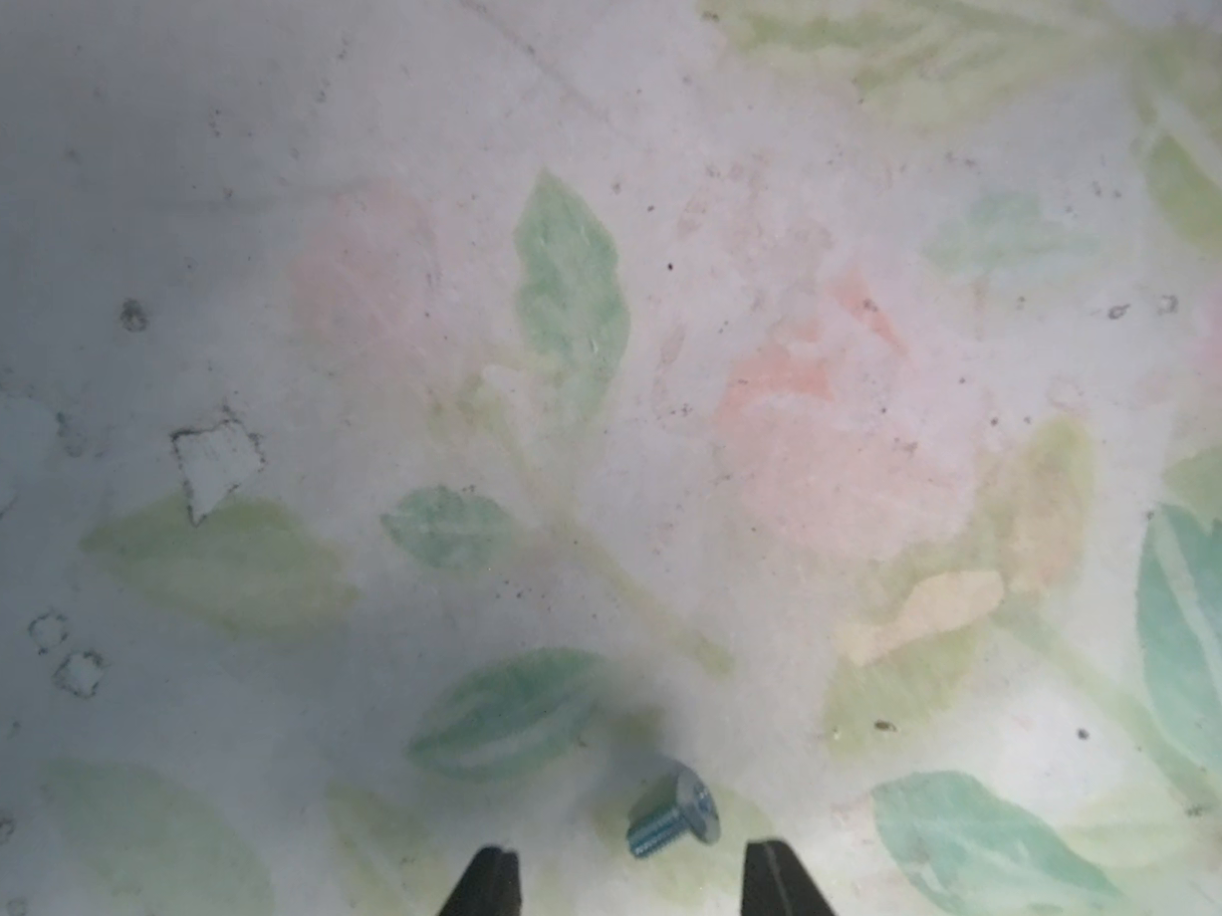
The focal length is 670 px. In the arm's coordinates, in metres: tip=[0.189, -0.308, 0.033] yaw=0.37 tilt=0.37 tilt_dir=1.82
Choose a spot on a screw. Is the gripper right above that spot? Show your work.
Screw: at (690, 811)
Spot straight below the gripper: (631, 759)
Offset right in the image ≈ 0.011 m
Offset up in the image ≈ -0.010 m
Image right, in the arm's axes = (cos(yaw), sin(yaw)) = (cos(0.37), sin(0.37)) = (0.932, 0.362)
Image up, in the arm's axes = (-sin(yaw), cos(yaw)) = (-0.362, 0.932)
Move = offset right × image right + offset up × image up = 0.011 × (0.932, 0.362) + (-0.010) × (-0.362, 0.932) = (0.014, -0.005) m
Goal = tip + move = (0.189, -0.308) + (0.014, -0.005) = (0.203, -0.313) m
Distance to move = √(0.014² + (-0.005)²) = 0.015 m
Lined up (within 0.02 m)? 0.015 < 0.02, so yes
